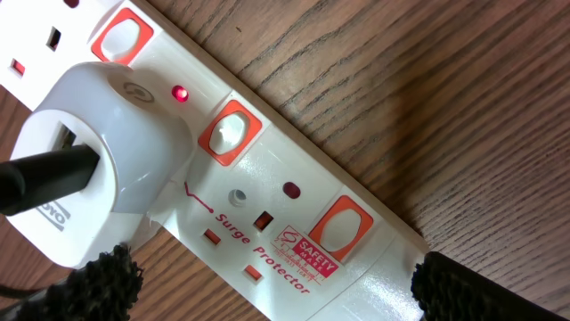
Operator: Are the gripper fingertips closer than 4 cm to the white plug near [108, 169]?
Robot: No
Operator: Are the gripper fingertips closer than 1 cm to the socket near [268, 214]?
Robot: No
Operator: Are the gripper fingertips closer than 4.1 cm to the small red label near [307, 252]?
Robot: Yes
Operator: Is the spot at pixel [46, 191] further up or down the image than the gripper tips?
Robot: Up
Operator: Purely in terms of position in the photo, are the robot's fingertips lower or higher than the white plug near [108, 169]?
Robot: Lower
